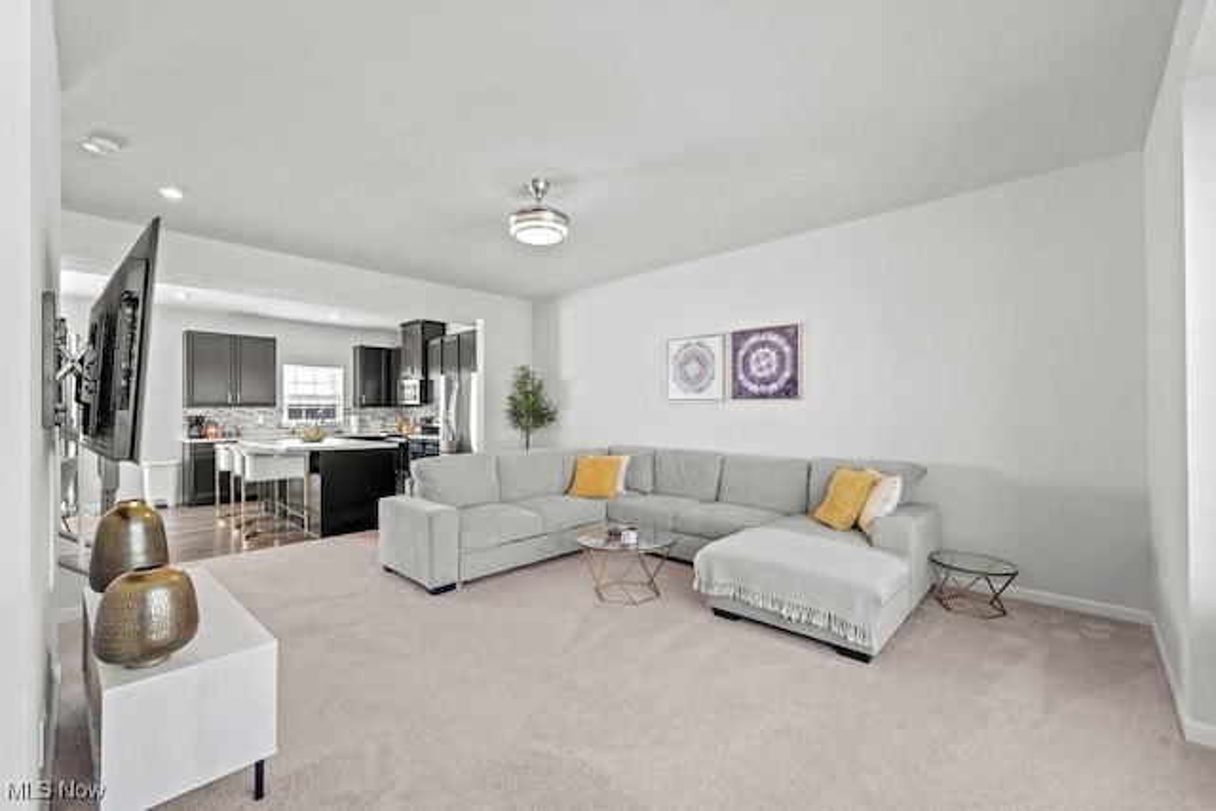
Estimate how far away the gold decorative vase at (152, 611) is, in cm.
154.4
